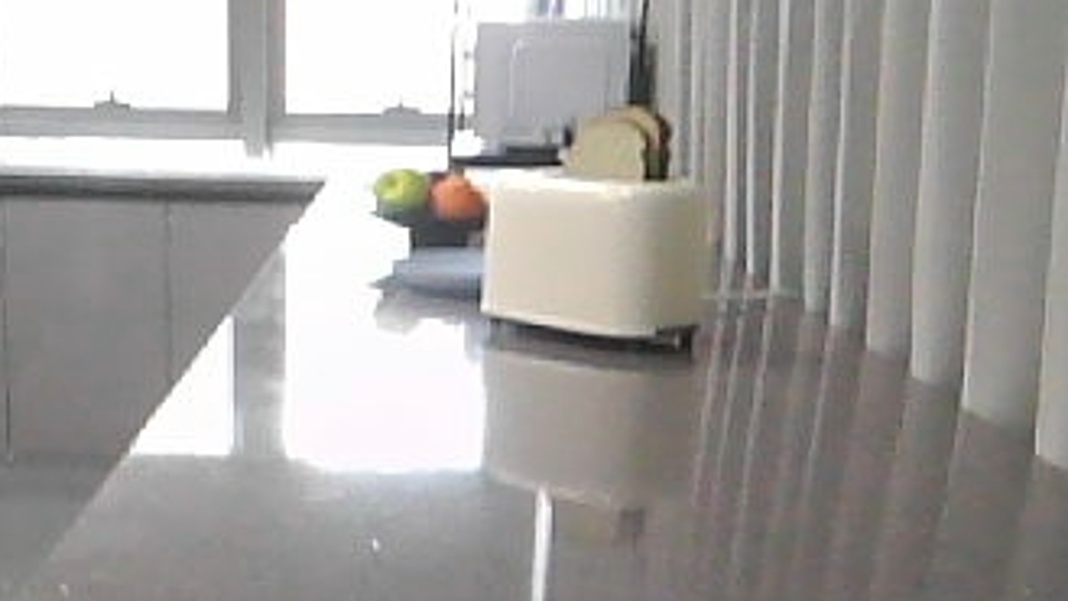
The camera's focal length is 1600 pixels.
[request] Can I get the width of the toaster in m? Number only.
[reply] 0.15
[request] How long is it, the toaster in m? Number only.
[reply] 0.23
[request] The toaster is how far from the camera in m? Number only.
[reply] 1.56
